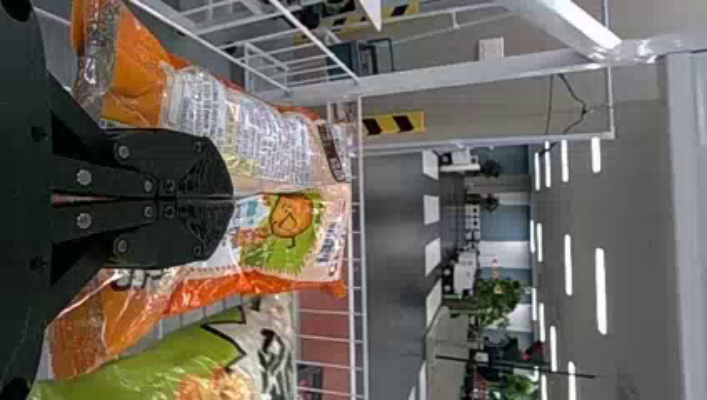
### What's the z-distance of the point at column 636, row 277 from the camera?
About 3.88 meters.

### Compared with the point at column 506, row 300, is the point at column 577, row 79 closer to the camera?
Yep.

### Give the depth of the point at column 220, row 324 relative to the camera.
About 0.25 meters.

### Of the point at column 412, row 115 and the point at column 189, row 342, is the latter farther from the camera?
Nope.

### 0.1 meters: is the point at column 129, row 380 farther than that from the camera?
Yep.

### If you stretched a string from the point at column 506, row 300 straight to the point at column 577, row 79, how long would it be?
About 6.75 meters.

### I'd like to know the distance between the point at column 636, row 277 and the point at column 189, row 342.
About 4.90 meters.

